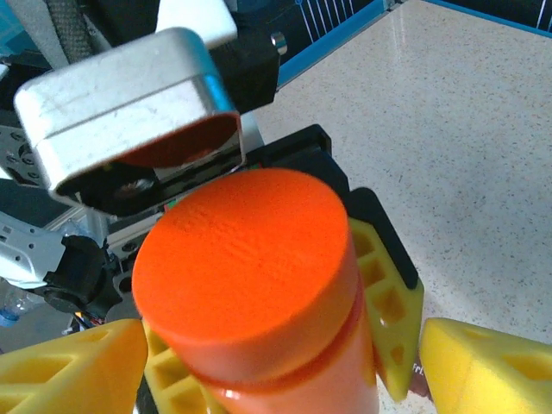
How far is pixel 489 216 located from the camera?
391 millimetres

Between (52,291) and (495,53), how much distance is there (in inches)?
28.24

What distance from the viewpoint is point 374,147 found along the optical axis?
20.05 inches

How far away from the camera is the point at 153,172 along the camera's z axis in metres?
0.08

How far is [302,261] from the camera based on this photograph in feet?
0.21

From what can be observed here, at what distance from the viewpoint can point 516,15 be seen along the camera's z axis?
550mm

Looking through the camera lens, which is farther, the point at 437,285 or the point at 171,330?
the point at 437,285

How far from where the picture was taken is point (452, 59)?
1.801ft

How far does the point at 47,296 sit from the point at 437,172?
522 millimetres

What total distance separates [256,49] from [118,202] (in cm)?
5.1

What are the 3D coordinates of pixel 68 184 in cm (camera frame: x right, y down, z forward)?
(-4.1, -0.5, 6.5)

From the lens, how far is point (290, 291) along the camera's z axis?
6.1cm

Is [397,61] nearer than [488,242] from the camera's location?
No

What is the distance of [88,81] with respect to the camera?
0.07m

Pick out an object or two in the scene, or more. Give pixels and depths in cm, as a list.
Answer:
- orange cap (246,260): 6.8 cm

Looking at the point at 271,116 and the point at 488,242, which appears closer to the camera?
the point at 488,242

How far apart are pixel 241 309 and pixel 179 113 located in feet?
0.13

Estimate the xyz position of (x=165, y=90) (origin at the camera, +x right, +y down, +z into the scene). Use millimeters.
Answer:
(-22, -23, 66)
